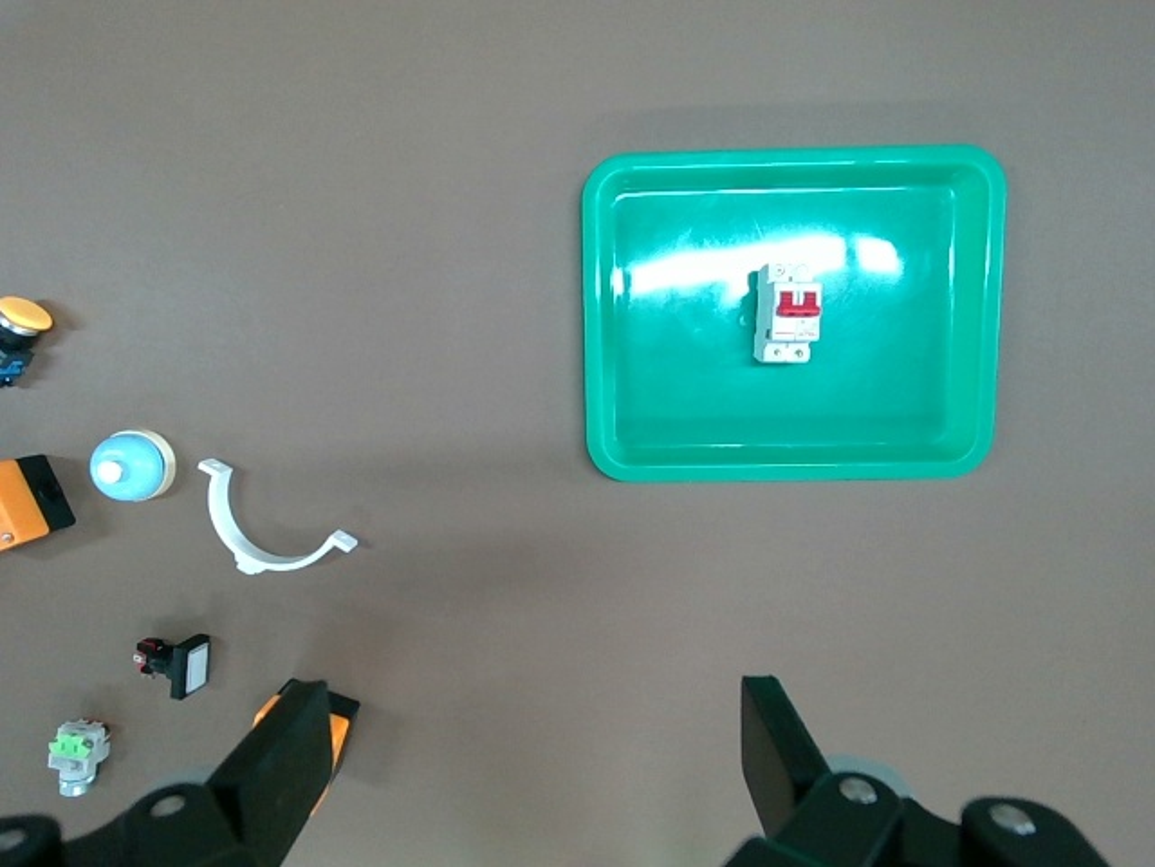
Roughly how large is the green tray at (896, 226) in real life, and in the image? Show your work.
True size ~ 33.0 cm
Opposite edges: (586, 317), (999, 310)
Size in pixels = sqrt((999 - 586)**2 + (317 - 310)**2) = 413 px
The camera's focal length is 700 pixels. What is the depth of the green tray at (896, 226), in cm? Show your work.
Depth = focal length * true size / size in pixels = 700 * 33.0 / 413 = 55.9 cm
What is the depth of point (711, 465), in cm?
58.1
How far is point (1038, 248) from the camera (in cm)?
56.9
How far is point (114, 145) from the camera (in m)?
0.593
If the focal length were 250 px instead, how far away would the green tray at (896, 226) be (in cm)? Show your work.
Depth = focal length * true size / size in pixels = 250 * 33.0 / 413 = 20.0 cm
